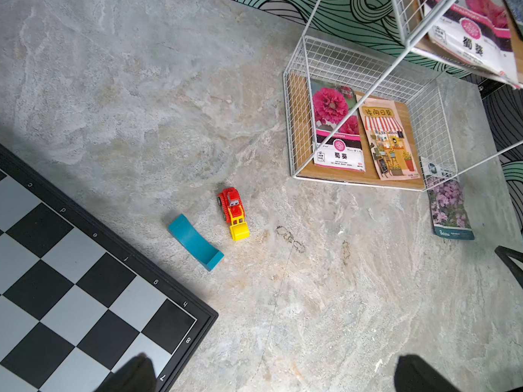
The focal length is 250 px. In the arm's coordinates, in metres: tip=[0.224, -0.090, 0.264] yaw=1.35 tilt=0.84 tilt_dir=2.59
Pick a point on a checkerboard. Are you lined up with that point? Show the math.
Checkerboard: at (16, 248)
Where the gripper would land if it went straight down: (208, 330)
Offset right in the picture ≈ -0.193 m
Offset up in the picture ≈ 0.076 m
Picture right, in the arm's axes = (cos(yaw), sin(yaw)) = (cos(1.35), sin(1.35)) = (0.219, 0.976)
Picture up, in the arm's axes = (-sin(yaw), cos(yaw)) = (-0.976, 0.219)
Move = offset right × picture right + offset up × picture up = -0.193 × (0.219, 0.976) + 0.076 × (-0.976, 0.219) = (-0.116, -0.172) m
Goal = tip + move = (0.224, -0.090) + (-0.116, -0.172) = (0.108, -0.262) m
Length of the move = √((-0.116)² + (-0.172)²) = 0.207 m
Lined up (within 0.02 m)? 0.207 ≥ 0.02, so no
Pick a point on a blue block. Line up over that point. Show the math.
Blue block: at (195, 243)
Where the gripper would land if it went straight down: (208, 330)
Offset right in the picture ≈ -0.023 m
Offset up in the picture ≈ 0.101 m
Picture right, in the arm's axes = (cos(yaw), sin(yaw)) = (cos(1.35), sin(1.35)) = (0.219, 0.976)
Picture up, in the arm's axes = (-sin(yaw), cos(yaw)) = (-0.976, 0.219)
Move = offset right × picture right + offset up × picture up = -0.023 × (0.219, 0.976) + 0.101 × (-0.976, 0.219) = (-0.104, 0.000) m
Goal = tip + move = (0.224, -0.090) + (-0.104, 0.000) = (0.120, -0.090) m
Length of the move = √((-0.104)² + 0.000²) = 0.104 m
Lined up to begin with (within 0.02 m)? 0.104 ≥ 0.02, so no
